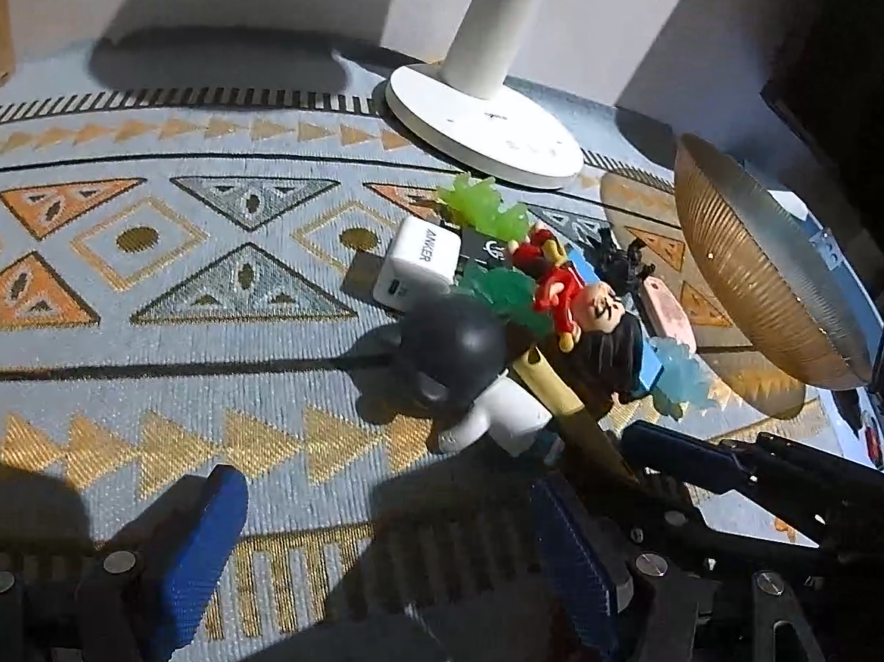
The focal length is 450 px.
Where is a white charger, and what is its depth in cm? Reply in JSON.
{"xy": [418, 267], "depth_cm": 16.3}
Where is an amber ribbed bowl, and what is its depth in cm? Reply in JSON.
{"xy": [762, 267], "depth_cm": 19.7}
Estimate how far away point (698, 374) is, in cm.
19.5
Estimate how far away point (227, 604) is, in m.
0.107
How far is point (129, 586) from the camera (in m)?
0.066
